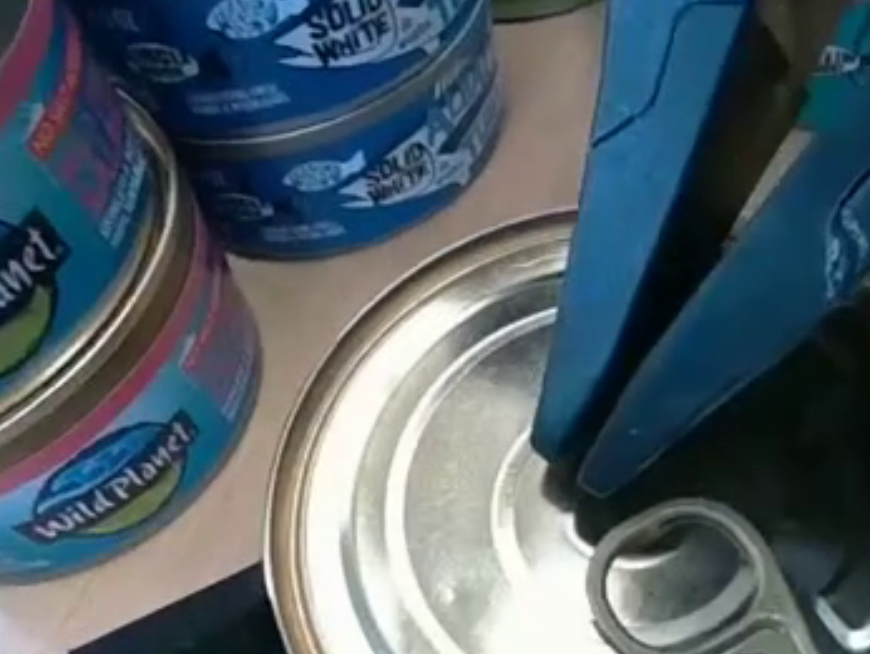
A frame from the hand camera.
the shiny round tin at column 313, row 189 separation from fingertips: 10.0 cm
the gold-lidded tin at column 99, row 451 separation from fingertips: 8.2 cm
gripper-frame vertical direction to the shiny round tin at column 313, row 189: up
